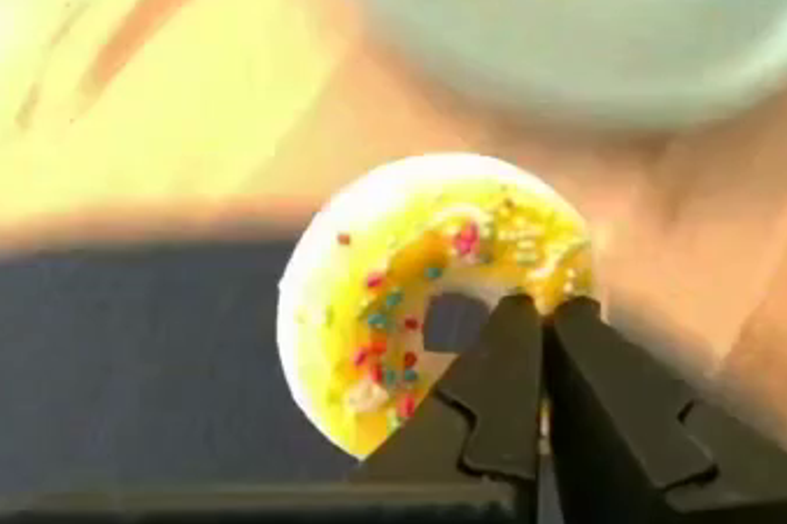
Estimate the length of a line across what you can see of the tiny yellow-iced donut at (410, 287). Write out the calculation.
Real span ≈ 4.4 cm
Opposite edges: (283, 372), (547, 185)
Apparent span = √((547 - 283)² + (372 - 185)²) = 324 px
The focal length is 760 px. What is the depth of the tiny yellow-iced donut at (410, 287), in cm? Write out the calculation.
Depth = focal length × real span / apparent span = 760 × 4.4 / 324 = 10.3 cm
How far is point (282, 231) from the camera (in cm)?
19.2
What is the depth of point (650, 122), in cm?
20.6
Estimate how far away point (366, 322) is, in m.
0.10
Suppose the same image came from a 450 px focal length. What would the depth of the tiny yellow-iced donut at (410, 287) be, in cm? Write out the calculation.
Depth = focal length × real span / apparent span = 450 × 4.4 / 324 = 6.1 cm
